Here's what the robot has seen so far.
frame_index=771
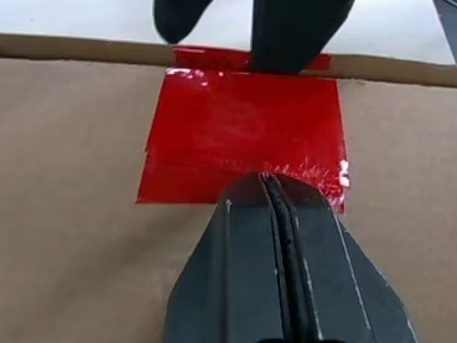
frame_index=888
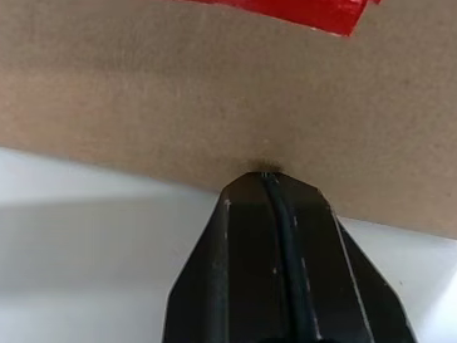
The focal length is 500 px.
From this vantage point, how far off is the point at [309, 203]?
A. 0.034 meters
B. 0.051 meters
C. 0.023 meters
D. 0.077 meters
D.
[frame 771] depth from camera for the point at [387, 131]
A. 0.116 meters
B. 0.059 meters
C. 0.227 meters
A.
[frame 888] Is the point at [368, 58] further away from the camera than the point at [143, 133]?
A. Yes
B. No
B.
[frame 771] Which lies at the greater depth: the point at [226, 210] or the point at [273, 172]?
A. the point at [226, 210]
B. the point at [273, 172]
B.
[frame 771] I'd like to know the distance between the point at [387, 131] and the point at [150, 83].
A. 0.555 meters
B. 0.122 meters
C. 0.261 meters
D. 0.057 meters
D.
